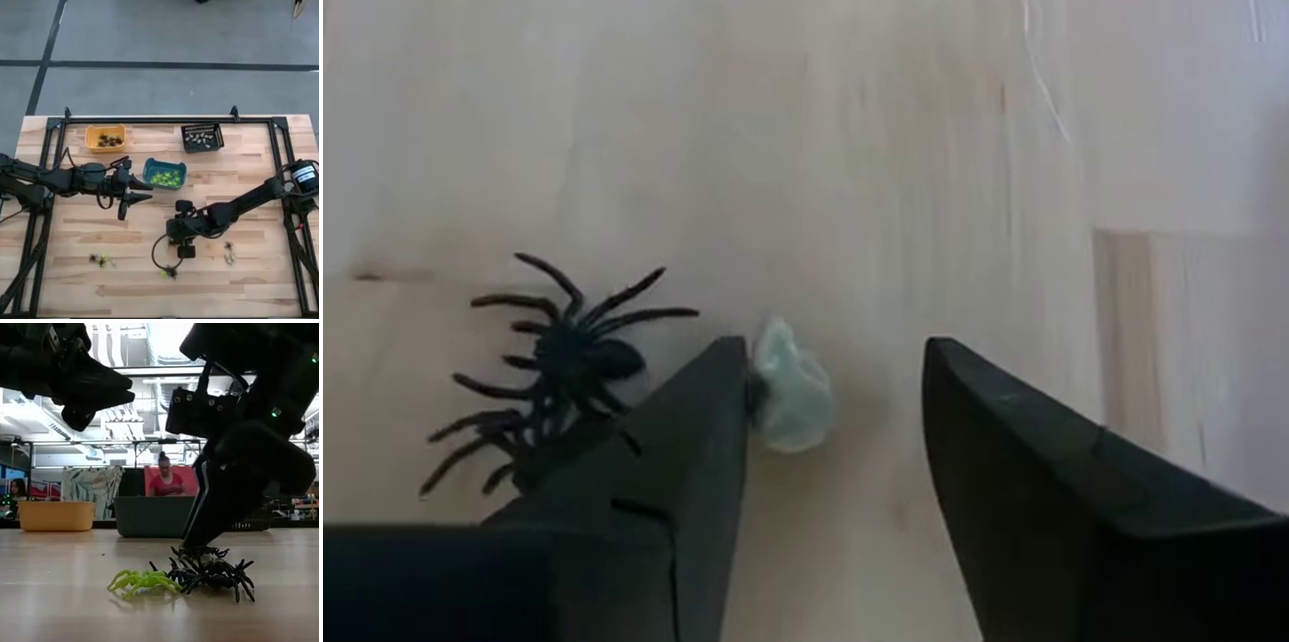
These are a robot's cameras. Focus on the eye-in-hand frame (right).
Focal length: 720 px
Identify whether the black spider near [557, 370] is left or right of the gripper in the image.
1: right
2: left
2

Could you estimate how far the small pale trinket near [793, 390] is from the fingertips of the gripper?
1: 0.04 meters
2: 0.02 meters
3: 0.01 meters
3

